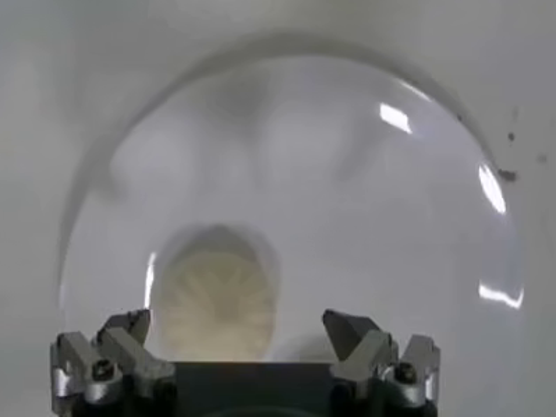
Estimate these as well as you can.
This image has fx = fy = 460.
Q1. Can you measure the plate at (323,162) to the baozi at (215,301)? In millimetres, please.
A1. 120

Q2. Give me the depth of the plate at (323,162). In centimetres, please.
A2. 31.9

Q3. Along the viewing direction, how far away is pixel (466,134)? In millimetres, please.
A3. 337

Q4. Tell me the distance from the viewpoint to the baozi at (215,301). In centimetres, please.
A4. 30.3

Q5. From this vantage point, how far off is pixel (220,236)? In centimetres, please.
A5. 30.6

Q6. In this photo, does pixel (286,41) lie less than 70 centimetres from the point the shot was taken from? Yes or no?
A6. yes

